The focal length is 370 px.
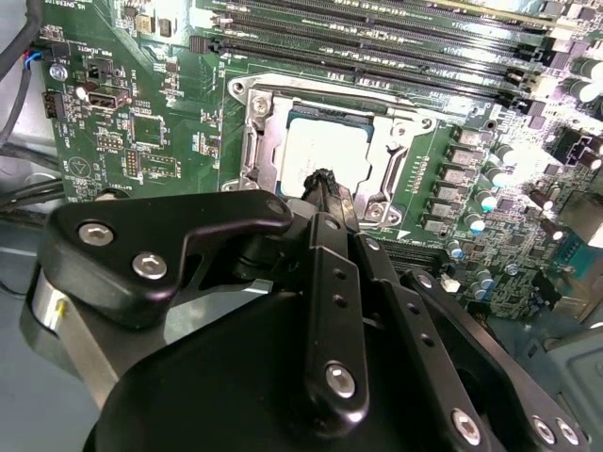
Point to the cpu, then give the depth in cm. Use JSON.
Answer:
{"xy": [326, 156], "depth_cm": 19.1}

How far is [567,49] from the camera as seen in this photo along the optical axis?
155 mm

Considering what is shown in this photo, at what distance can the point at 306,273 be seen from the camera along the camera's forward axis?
9.7 centimetres

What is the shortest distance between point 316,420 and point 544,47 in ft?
0.582

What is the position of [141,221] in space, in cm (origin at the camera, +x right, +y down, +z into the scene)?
(-3.6, 0.0, 8.3)

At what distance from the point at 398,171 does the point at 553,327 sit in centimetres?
14.7

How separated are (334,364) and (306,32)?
14.8 cm

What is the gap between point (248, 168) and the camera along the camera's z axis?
0.649 feet

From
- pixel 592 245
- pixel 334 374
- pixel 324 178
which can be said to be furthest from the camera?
pixel 592 245

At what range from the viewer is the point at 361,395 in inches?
2.51

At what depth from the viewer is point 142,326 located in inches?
2.89

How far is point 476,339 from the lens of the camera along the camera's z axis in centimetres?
10.2

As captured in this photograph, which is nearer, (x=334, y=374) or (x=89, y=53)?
(x=334, y=374)

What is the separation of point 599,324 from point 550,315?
0.034 meters

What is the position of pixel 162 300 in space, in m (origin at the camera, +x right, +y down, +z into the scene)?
(-0.026, 0.015, 0.071)

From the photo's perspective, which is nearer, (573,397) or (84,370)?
(84,370)

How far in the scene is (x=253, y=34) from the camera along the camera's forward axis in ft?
0.547

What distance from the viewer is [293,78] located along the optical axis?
177mm
